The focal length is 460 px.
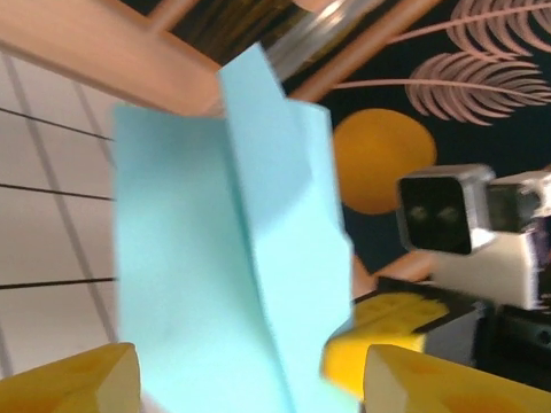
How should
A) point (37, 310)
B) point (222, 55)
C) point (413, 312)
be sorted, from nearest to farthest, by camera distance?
point (413, 312) < point (37, 310) < point (222, 55)

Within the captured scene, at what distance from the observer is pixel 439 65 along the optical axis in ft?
2.432

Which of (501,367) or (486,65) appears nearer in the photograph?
(501,367)

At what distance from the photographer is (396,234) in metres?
0.739

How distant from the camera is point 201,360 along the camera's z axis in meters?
0.162

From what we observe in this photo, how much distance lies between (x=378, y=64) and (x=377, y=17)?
0.278 ft

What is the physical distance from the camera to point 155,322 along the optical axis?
0.157 meters

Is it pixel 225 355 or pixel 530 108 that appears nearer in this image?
pixel 225 355

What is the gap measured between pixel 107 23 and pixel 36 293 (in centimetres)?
39.1

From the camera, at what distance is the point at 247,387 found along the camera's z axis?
0.555 feet

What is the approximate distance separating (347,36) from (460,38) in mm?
187

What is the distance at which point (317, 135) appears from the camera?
7.19 inches

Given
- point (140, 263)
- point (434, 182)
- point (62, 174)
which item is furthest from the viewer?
point (62, 174)

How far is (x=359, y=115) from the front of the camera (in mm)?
787

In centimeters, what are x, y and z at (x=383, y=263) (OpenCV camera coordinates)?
(17.3, 9.1, 74.2)

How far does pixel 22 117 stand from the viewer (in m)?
0.457

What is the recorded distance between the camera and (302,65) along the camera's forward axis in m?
0.838

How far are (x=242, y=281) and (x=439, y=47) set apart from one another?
0.700m

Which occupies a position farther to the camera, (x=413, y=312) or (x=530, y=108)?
(x=530, y=108)

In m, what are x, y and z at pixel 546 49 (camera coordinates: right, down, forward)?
(0.388, -0.224, 0.670)

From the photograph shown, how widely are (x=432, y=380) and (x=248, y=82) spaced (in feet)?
0.325

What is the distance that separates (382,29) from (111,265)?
0.606 metres

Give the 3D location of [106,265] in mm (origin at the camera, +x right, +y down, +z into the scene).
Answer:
(-166, 58, 434)
